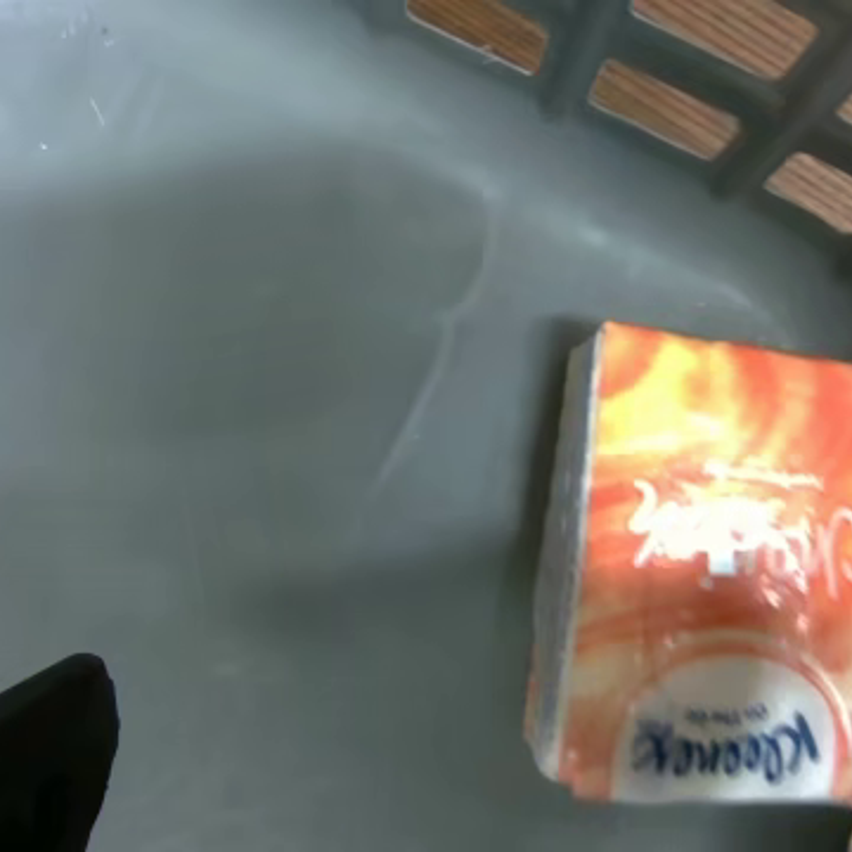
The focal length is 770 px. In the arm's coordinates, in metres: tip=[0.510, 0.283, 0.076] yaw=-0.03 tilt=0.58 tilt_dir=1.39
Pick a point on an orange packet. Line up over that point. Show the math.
Orange packet: pixel (701, 675)
Where the gripper would land: (452, 637)
Error right in the image ≈ 0.038 m
Error up in the image ≈ -0.002 m
Image right, in the arm's axes = (cos(yaw), sin(yaw)) = (cos(-0.03), sin(-0.03)) = (1.000, -0.030)
Image up, in the arm's axes = (-sin(yaw), cos(yaw)) = (0.030, 1.000)
Move = error right × image right + error up × image up = 0.038 × (1.000, -0.030) + (-0.002) × (0.030, 1.000) = (0.038, -0.003) m
Target = tip + move = (0.510, 0.283) + (0.038, -0.003) = (0.548, 0.280) m
Length of the move = √(0.038² + (-0.003)²) = 0.038 m
Lined up before moving (within 0.02 m)? 0.038 ≥ 0.02, so no
